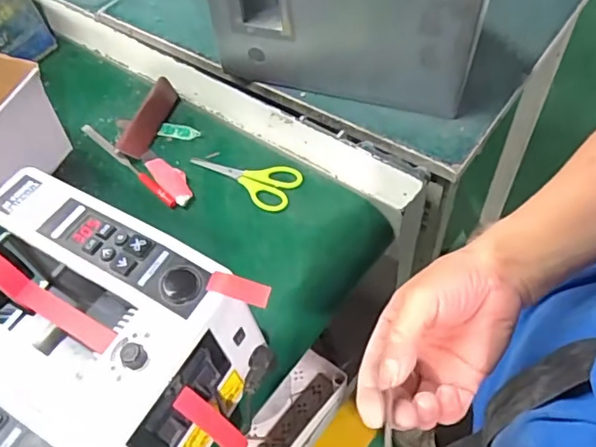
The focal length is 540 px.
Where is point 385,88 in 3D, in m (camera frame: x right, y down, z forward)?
(0.102, -0.157, 0.622)

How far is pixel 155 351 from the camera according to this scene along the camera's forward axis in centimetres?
33.2

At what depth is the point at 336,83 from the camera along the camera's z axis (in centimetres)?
65.1

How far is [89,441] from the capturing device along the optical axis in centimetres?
30.3

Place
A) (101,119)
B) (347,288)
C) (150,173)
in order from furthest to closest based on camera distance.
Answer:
(101,119) > (150,173) > (347,288)

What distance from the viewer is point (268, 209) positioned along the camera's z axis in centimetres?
56.0

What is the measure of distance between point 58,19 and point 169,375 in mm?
651

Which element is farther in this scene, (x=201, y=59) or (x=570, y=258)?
(x=201, y=59)

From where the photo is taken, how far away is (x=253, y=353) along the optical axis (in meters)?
0.433

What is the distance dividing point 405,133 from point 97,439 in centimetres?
45.7

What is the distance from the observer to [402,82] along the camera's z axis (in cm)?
59.8

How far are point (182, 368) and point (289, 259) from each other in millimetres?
199

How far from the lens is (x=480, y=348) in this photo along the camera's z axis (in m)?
0.311

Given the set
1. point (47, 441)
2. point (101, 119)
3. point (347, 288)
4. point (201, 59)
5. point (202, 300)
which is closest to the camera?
point (47, 441)

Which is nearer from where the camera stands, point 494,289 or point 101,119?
point 494,289

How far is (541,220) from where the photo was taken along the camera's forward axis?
12.69 inches

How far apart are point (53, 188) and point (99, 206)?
0.046 meters

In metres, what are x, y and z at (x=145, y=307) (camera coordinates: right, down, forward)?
(-0.097, 0.053, 0.341)

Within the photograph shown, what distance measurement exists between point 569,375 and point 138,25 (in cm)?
72.5

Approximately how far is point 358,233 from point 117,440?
303mm

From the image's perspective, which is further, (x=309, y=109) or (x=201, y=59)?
(x=201, y=59)

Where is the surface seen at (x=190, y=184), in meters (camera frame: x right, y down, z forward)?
(-0.119, -0.043, 0.589)

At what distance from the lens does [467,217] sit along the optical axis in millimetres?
1382
